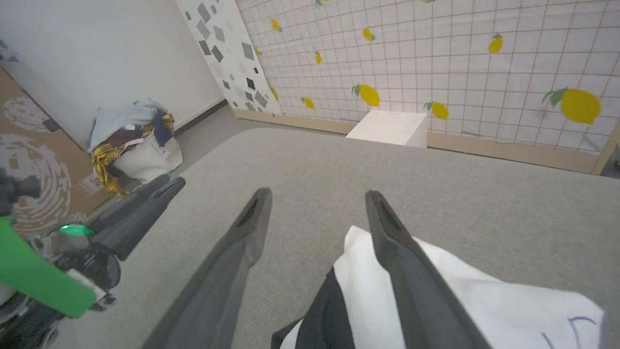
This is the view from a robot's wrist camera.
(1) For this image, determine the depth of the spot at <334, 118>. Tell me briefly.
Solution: 114.1 centimetres.
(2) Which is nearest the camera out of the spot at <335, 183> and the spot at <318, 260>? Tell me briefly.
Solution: Looks like the spot at <318, 260>.
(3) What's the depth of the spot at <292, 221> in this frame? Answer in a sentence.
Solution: It's 31.3 centimetres away.
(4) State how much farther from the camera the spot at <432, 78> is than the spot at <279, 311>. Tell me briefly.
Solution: 52.2 centimetres, approximately.
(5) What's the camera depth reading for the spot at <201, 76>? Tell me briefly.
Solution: Maybe 201.0 centimetres.
